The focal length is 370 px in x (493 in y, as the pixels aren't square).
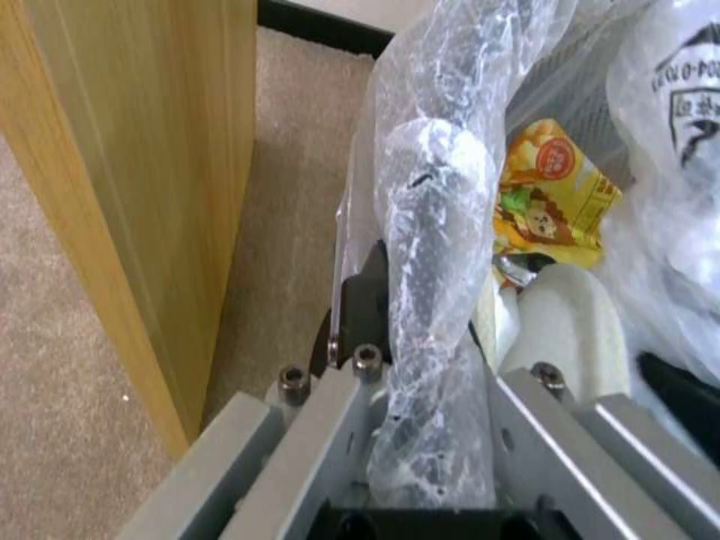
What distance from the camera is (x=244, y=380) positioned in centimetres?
46.5

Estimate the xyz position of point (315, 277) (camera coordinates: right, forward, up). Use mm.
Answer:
(-65, 554, -7)

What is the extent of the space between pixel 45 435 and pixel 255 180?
373mm

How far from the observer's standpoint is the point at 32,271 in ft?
1.61

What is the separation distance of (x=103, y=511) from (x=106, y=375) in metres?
0.12

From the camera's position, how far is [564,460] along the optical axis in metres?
0.07

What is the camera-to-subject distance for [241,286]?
52.4cm

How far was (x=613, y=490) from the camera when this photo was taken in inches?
2.60

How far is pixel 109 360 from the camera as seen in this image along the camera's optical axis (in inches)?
17.95

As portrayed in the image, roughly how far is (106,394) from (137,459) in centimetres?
7.5

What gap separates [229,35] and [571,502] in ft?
1.40

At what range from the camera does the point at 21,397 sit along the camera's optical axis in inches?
16.55

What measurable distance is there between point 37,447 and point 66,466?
0.04 metres

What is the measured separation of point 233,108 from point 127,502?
1.176 feet

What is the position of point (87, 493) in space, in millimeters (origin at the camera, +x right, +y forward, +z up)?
(-293, 391, -180)

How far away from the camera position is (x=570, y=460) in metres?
0.07

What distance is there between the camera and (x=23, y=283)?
481 millimetres

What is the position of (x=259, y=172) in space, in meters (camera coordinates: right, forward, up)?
(-0.170, 0.625, 0.128)
